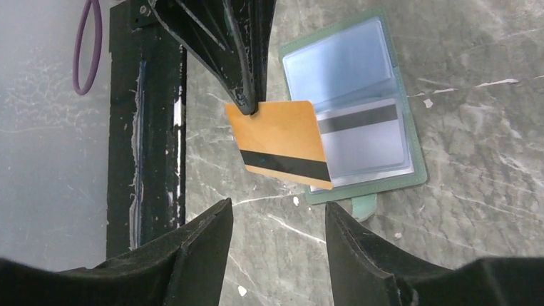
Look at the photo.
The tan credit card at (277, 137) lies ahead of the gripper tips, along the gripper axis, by 5.5 cm.
